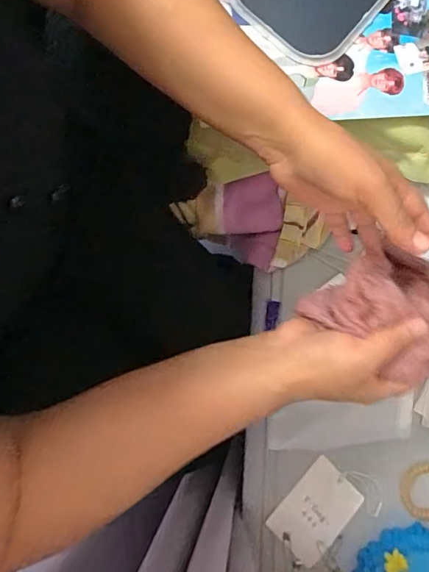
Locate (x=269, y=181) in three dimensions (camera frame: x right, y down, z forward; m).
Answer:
(0.070, -0.131, 0.523)

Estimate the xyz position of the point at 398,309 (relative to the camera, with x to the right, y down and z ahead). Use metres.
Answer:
(0.143, 0.015, 0.333)

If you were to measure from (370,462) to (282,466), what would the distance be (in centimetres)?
10.3

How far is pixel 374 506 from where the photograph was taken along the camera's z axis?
563 mm

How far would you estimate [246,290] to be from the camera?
624mm

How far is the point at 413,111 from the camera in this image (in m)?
0.39

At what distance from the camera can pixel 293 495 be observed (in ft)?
1.92

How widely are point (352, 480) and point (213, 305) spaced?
10.35 inches

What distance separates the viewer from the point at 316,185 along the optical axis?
0.921ft

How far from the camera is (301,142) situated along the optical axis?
26.8 cm

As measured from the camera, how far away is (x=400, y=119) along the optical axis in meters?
0.40

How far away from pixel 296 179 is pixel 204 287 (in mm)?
350

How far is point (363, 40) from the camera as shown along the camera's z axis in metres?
0.38

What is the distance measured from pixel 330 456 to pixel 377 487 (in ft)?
0.21

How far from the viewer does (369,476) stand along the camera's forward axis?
22.15 inches

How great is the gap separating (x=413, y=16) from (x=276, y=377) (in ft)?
1.24

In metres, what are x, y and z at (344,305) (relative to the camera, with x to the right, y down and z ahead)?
(0.109, 0.011, 0.363)

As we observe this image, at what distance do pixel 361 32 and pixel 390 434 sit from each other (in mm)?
448

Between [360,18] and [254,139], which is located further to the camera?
[360,18]
